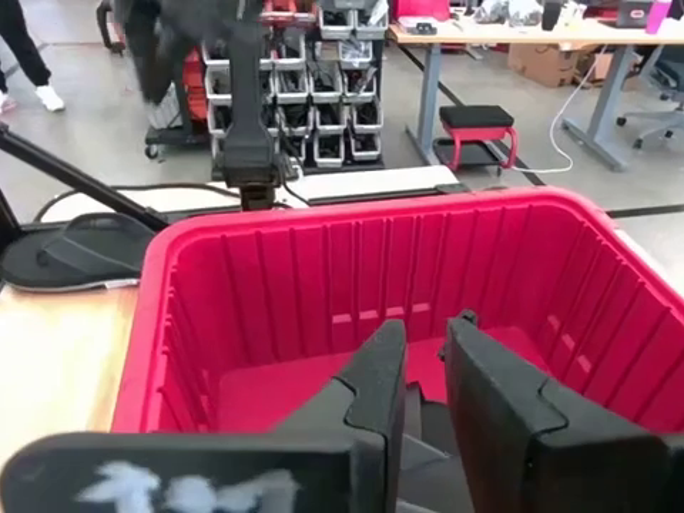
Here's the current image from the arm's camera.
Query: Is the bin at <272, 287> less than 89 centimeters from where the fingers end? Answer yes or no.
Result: Yes
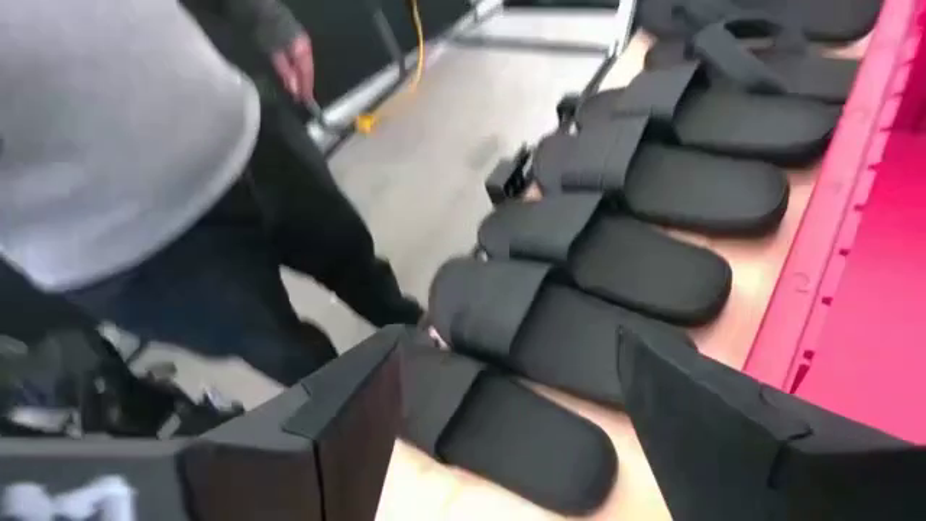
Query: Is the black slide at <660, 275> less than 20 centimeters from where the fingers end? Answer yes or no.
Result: No
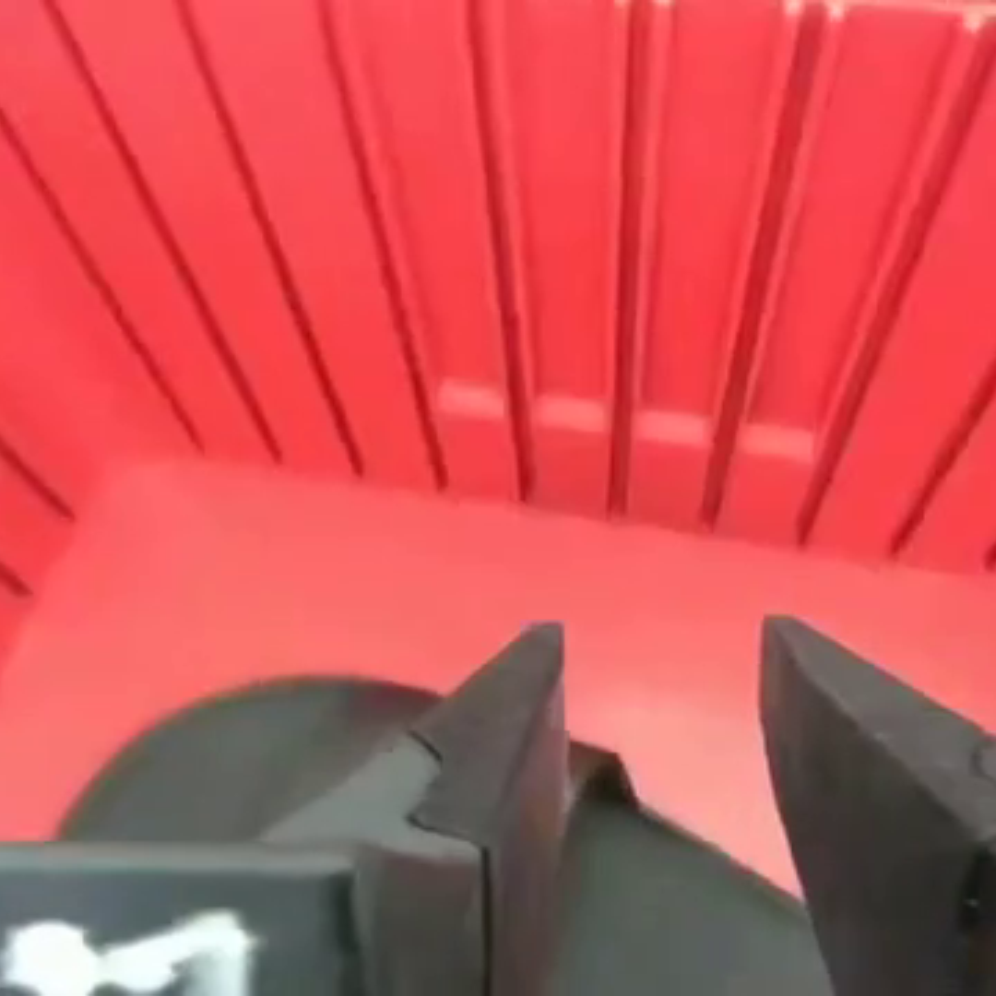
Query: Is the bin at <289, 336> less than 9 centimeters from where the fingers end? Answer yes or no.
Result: No
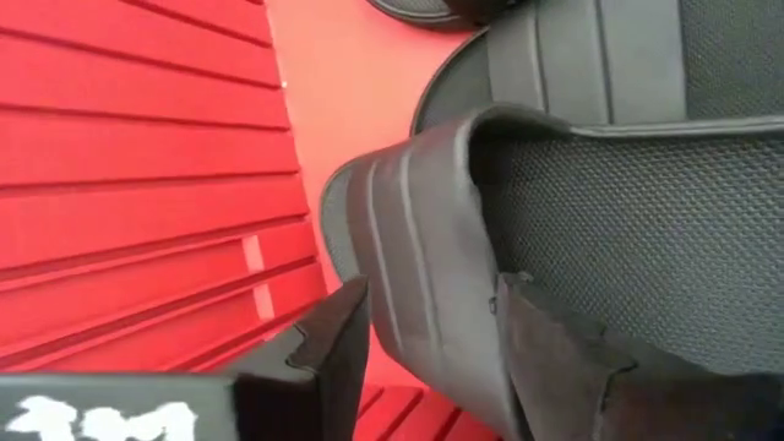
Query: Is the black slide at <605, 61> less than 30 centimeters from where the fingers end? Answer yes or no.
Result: Yes
